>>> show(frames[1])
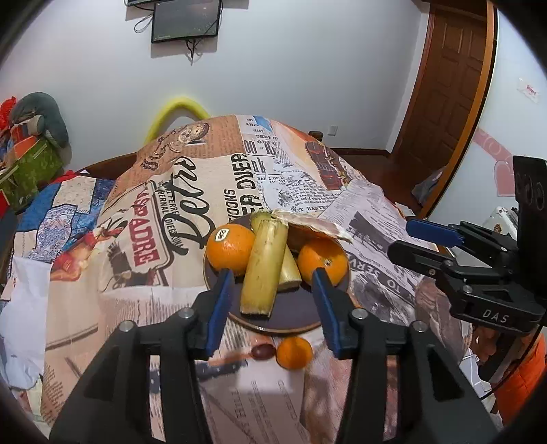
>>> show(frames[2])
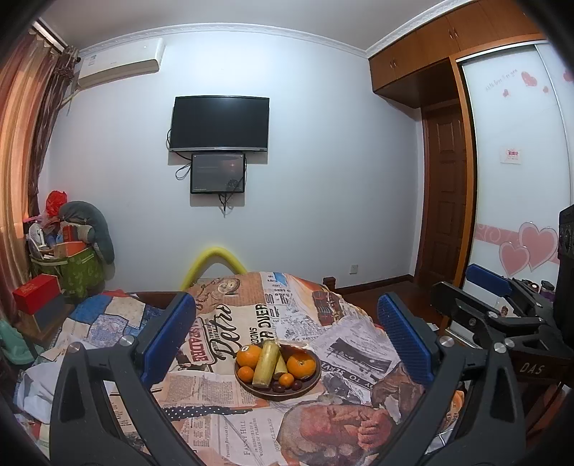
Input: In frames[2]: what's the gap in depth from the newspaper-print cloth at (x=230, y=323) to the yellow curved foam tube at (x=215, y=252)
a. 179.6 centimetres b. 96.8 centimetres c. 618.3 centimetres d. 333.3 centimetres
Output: b
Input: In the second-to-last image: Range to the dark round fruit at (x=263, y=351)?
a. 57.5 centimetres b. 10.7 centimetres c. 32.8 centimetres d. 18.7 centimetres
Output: d
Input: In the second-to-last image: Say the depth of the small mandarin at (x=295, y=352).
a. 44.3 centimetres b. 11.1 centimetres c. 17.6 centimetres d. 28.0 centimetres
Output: c
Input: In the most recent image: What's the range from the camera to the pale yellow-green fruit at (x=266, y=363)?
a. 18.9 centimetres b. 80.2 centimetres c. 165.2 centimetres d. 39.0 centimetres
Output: d
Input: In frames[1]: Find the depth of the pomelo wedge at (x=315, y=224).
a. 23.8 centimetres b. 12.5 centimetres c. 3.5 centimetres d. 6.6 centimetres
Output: a
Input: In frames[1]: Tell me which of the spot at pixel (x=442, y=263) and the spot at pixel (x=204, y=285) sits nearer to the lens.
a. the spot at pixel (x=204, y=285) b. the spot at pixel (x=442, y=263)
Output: b
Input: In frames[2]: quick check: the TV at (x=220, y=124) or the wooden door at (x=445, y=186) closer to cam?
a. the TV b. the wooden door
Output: a
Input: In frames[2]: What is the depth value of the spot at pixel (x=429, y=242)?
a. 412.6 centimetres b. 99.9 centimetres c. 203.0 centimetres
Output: c
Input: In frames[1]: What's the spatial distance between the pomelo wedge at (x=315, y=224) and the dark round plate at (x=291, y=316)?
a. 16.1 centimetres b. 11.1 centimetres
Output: b
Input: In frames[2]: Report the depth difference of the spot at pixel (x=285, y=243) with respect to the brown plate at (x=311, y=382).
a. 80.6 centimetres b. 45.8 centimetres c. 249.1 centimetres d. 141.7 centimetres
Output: d
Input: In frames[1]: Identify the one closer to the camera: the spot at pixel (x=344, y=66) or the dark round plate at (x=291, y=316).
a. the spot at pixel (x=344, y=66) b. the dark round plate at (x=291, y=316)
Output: b
